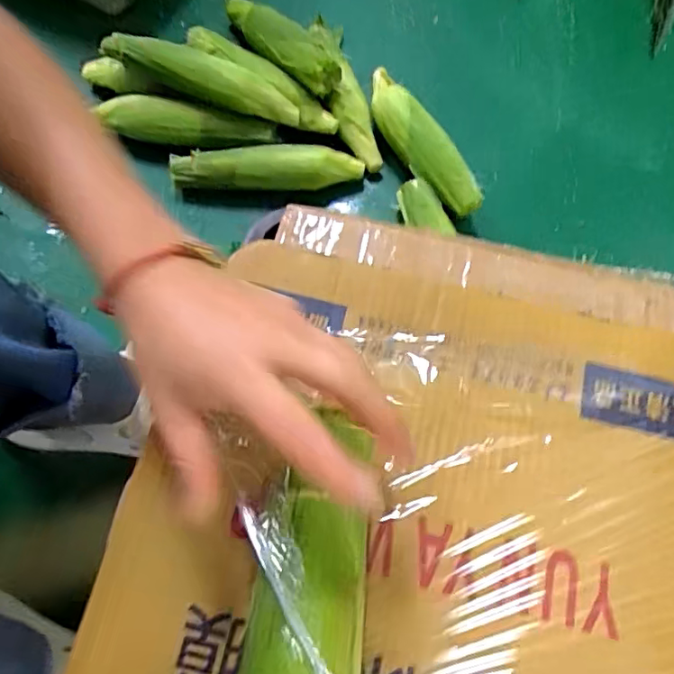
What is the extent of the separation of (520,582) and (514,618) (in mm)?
18

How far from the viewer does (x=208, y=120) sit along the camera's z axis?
722mm

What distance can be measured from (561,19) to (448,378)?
2.620 feet

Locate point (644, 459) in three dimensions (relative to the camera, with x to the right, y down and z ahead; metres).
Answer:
(0.179, 0.071, 0.331)

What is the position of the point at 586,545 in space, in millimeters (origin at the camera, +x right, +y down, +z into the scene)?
(137, 114, 312)

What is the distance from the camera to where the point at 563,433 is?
33.4 cm

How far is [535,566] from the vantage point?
0.309m

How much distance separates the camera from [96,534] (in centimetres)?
61.9

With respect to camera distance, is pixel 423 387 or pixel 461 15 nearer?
pixel 423 387

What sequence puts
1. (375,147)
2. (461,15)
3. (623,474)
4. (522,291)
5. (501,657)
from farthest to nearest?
(461,15) > (375,147) > (522,291) > (623,474) > (501,657)

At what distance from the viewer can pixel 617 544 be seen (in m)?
0.312

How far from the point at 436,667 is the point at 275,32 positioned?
76.4cm

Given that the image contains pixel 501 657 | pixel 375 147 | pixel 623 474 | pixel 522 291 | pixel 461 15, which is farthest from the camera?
pixel 461 15

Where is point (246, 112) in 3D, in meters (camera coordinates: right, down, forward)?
(-0.115, -0.284, 0.720)

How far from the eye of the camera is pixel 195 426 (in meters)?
0.257

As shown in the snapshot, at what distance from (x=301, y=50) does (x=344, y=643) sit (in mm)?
692

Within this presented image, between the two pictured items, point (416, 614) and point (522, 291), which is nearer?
point (416, 614)

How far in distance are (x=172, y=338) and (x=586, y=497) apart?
243 mm

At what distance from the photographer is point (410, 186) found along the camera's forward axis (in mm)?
707

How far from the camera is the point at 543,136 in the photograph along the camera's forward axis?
0.943 meters

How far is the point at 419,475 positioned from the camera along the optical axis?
0.327 metres

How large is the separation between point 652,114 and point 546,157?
16.9 cm

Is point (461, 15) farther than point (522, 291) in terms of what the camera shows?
Yes
